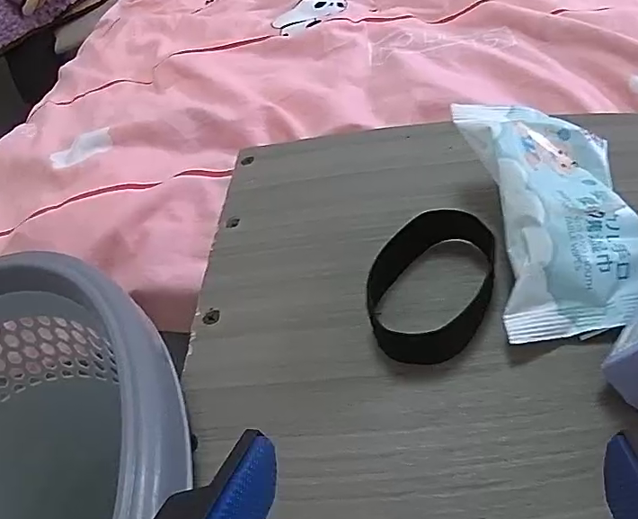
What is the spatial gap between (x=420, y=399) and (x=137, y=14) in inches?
32.82

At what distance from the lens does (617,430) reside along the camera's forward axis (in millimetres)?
158

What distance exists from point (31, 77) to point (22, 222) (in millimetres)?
983

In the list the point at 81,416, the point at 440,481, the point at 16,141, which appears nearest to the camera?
the point at 440,481

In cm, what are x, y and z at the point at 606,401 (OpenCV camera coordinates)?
(9.7, 4.8, 16.6)

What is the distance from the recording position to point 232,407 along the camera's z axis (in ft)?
0.662

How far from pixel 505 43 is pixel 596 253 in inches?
14.74

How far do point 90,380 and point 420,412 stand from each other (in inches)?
8.35

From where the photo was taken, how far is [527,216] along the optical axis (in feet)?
0.619

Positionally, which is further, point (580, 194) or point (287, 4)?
point (287, 4)

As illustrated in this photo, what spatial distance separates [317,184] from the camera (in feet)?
0.903

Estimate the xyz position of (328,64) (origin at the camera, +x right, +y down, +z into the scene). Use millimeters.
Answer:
(3, -192, 524)

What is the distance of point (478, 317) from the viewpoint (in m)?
0.195

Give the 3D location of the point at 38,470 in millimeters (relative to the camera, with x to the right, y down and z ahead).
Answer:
(-209, 141, 340)

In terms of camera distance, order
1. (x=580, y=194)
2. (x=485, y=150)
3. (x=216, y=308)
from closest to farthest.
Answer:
(x=580, y=194)
(x=485, y=150)
(x=216, y=308)

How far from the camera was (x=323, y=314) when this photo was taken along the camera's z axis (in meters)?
0.220

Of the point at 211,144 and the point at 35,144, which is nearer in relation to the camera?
the point at 211,144

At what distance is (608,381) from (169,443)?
0.152 metres

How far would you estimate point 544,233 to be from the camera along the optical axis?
0.603 feet

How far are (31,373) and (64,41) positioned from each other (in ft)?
3.967

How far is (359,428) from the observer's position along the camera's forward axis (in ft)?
0.603

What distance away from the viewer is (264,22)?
0.633 m

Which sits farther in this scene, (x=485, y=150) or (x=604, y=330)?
(x=485, y=150)
